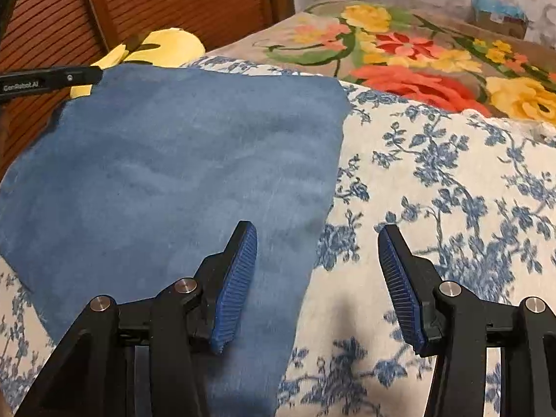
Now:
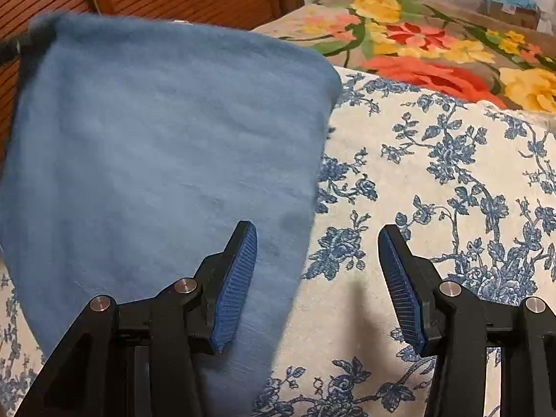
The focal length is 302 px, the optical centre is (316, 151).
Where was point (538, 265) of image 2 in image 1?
[514, 257]
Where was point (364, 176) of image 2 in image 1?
[357, 179]
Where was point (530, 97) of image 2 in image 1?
[515, 105]
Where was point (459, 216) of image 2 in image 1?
[443, 215]
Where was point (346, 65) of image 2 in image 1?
[336, 74]
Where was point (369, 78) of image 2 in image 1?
[360, 90]
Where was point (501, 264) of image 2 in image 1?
[481, 256]
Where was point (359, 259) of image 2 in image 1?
[354, 252]
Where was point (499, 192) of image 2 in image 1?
[478, 194]
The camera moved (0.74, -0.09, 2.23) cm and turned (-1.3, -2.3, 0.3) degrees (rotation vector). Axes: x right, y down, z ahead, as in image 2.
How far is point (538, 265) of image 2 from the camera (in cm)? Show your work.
Same point in image 1: (514, 257)
Lens distortion: too large to triangulate
Depth by eye ≈ 13.1 cm
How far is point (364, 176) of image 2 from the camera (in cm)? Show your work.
Same point in image 1: (357, 179)
Lens distortion: small
With the camera's turn undone = (357, 179) rotated by (1.3, 2.3, -0.3) degrees = (369, 172)
Parallax in x = 369 - 364 = 5 px, too small to triangulate
Depth by eye ≈ 19.5 cm
